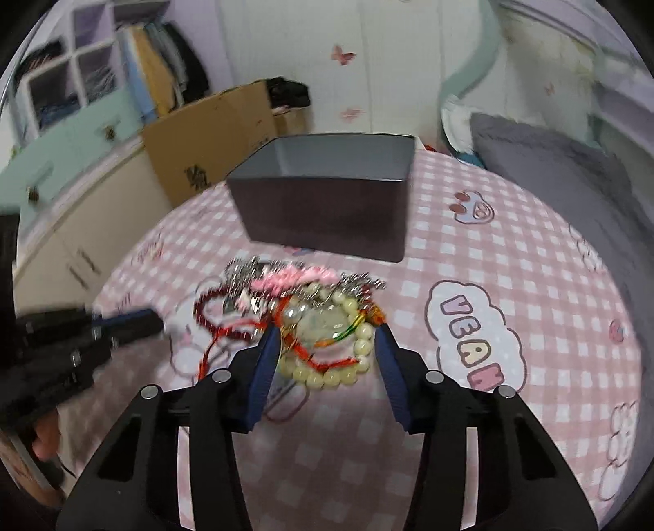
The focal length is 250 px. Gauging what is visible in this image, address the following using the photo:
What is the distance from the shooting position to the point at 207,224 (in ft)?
0.857

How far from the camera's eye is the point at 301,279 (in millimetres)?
170

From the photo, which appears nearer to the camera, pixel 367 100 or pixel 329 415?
pixel 329 415

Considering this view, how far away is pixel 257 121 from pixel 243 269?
2.689 ft

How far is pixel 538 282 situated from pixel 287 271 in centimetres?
19.5

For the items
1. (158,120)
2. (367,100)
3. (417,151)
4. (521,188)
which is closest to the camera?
(521,188)

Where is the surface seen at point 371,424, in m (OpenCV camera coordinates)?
(0.023, 0.080, 0.109)

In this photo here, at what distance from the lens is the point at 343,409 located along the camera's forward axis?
0.384 ft

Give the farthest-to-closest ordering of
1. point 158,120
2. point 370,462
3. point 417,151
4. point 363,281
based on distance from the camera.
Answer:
point 158,120, point 417,151, point 363,281, point 370,462

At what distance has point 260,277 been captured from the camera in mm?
182

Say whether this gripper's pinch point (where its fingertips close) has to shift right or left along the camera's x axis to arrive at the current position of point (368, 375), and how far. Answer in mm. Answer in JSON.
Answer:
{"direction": "right", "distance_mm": 22}

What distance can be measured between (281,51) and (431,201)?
52.13 inches

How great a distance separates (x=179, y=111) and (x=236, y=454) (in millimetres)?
897

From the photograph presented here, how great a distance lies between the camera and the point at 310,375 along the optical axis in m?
0.130

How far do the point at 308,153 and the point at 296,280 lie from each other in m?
0.099

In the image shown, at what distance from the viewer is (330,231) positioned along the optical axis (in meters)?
0.183

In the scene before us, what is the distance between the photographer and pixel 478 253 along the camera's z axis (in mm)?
176

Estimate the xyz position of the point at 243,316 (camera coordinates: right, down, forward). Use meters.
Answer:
(-0.058, 0.035, 0.168)

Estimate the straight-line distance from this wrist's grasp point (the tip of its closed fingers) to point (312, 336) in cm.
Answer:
1.8

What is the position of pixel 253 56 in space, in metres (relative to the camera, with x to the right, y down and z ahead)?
(-0.390, -1.131, 0.971)

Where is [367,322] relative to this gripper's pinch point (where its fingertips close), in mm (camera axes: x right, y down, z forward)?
(22, -5, 11)

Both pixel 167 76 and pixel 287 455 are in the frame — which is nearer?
pixel 287 455

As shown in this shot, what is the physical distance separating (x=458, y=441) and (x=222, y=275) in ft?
0.654

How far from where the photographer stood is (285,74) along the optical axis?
1.050 meters

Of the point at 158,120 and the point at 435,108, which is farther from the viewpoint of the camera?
the point at 435,108

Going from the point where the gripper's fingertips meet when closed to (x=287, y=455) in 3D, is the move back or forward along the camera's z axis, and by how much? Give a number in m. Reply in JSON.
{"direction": "back", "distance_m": 0.028}

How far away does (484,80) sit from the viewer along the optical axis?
0.848 metres
